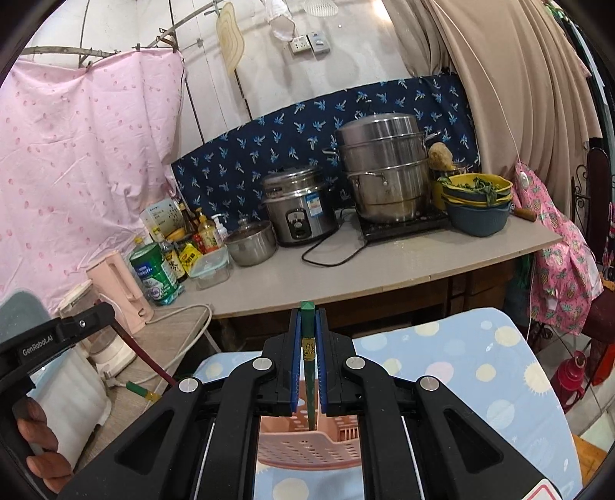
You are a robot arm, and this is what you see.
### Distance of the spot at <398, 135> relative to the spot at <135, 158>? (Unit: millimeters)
1024

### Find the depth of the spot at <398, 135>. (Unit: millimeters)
559

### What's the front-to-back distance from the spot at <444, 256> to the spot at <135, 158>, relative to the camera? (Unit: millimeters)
217

